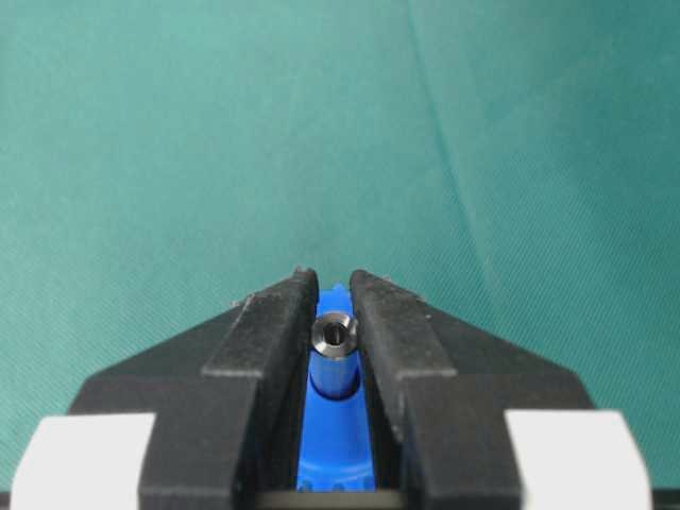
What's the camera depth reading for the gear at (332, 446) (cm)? around 18.2 centimeters
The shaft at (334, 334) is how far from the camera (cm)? around 15.5 centimeters
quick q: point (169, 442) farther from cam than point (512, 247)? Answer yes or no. no
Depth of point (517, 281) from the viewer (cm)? around 25.2 centimeters
